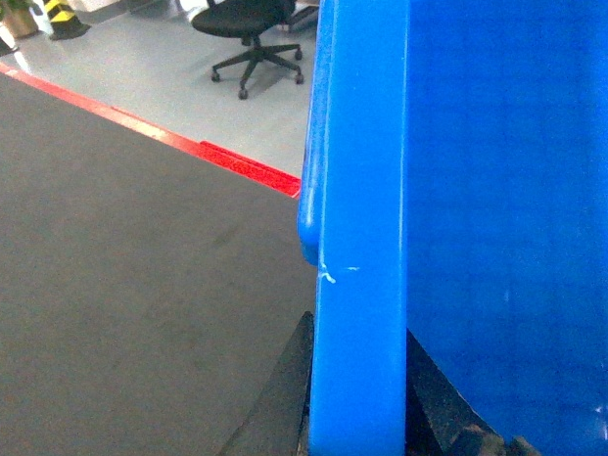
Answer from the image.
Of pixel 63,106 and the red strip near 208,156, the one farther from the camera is pixel 63,106.
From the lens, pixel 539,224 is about 21.7 centimetres away.
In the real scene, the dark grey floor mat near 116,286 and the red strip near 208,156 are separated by 26.6 centimetres, point to point.
